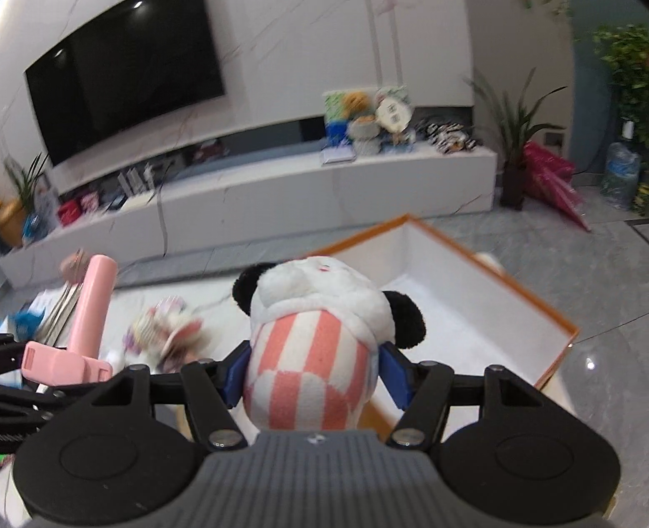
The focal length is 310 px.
Q1. What is the depth value of the point at (331, 396)? Report lengths in inches. No need to be exact. Answer in JSON.
A1. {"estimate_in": 4}

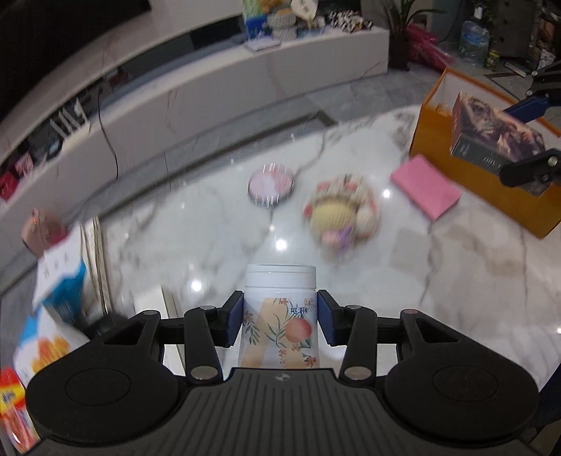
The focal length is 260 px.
Q2. What is the depth value of the point at (129, 131)? Report lengths in inches. No need to be exact. Answer in JSON.
A2. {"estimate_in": 40}

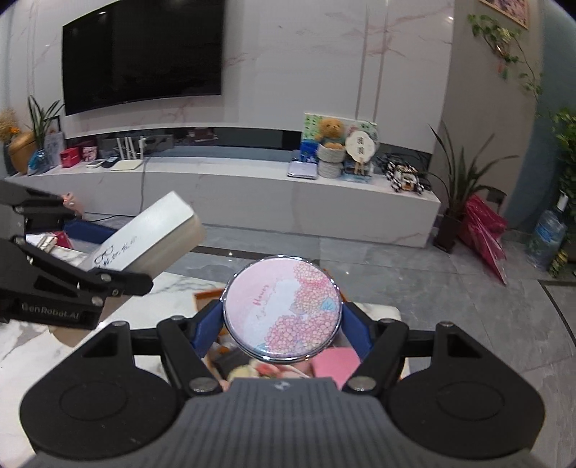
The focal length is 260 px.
Q3. What is the depth value of the point at (166, 174)? Report lengths in inches. No need to be exact. Answer in JSON.
A3. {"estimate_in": 52}

